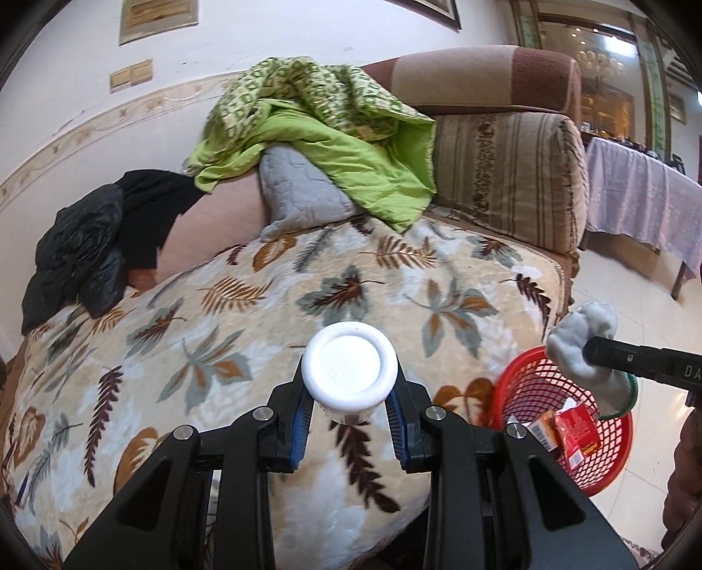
Can you see whether the point at 514,295 or the point at 217,450 is farther from the camera?
Answer:
The point at 514,295
Can you see whether the point at 269,145 or the point at 425,367 is farther from the camera?
Answer:
The point at 269,145
Can you see whether the point at 194,446 or the point at 545,335 is farther from the camera?
Answer:
The point at 545,335
Measure the point at 514,295 to the point at 217,450, straight line. (in m)
Answer:
0.461 m
